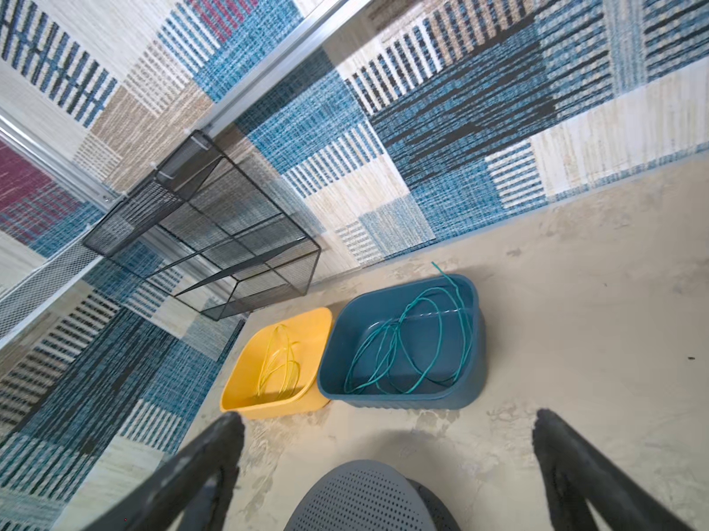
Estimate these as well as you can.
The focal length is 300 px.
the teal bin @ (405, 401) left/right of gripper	Right.
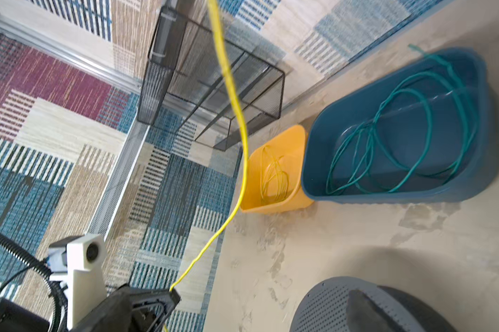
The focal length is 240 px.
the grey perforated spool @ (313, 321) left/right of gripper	Right.
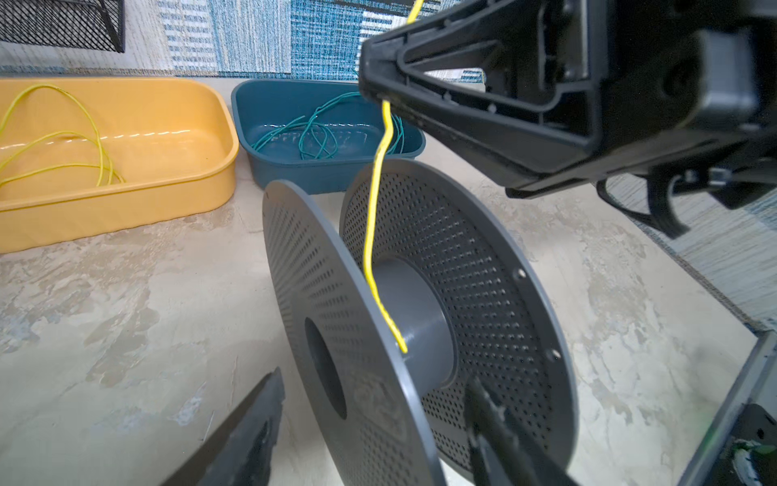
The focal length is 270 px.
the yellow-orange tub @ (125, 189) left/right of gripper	Left.
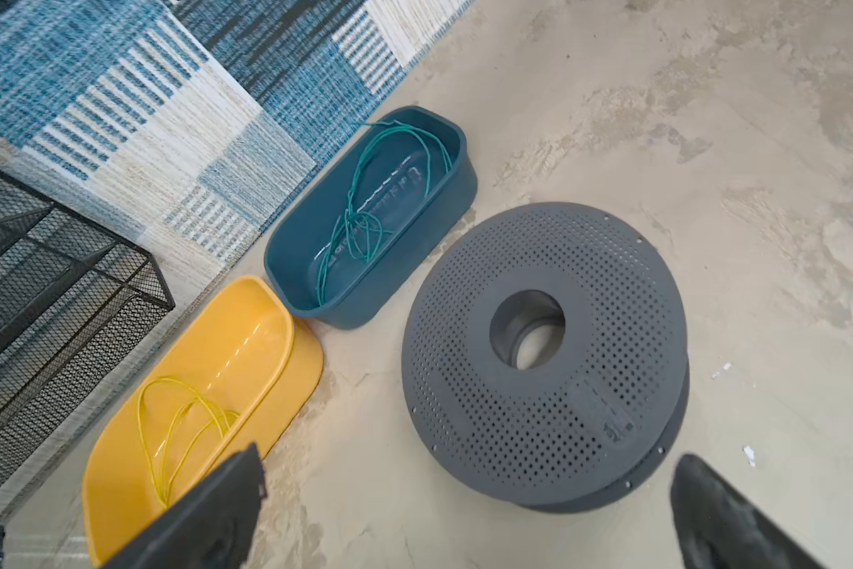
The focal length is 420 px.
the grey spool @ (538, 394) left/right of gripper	Right.
